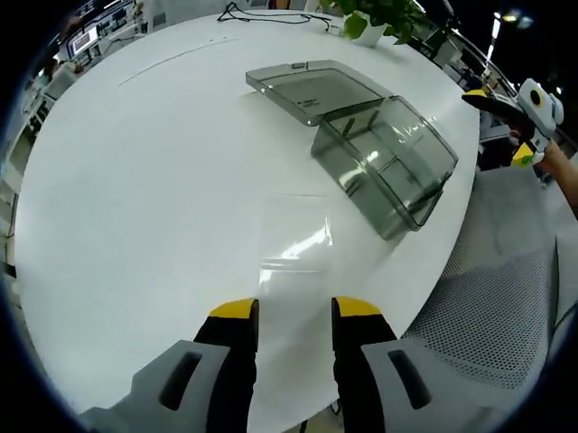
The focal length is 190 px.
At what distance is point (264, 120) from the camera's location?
0.604 ft

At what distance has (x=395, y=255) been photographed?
6.10 inches

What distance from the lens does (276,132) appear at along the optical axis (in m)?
0.18

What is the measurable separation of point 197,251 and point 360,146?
0.631 ft

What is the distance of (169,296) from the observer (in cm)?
11.0

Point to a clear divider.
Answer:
[293,239]

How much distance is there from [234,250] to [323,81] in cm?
22.5

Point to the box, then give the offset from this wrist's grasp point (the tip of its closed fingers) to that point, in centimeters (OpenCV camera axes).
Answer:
(388, 162), offset (10.7, -11.9, 7.9)

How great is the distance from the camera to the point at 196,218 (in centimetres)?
13.6

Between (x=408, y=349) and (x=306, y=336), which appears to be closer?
(x=408, y=349)

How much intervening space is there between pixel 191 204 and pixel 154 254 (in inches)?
2.04

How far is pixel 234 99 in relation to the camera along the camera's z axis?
191 mm

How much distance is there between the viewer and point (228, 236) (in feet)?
0.45

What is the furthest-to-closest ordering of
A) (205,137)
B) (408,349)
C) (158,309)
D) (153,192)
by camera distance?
(205,137) → (153,192) → (158,309) → (408,349)

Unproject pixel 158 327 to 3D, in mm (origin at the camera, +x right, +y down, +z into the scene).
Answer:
(-103, 85, 99)

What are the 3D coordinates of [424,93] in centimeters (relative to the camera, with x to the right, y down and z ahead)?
(36.5, -33.8, 34.9)

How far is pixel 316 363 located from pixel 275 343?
37mm

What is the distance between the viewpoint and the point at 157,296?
0.11 m

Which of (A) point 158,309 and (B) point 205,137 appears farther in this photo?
(B) point 205,137
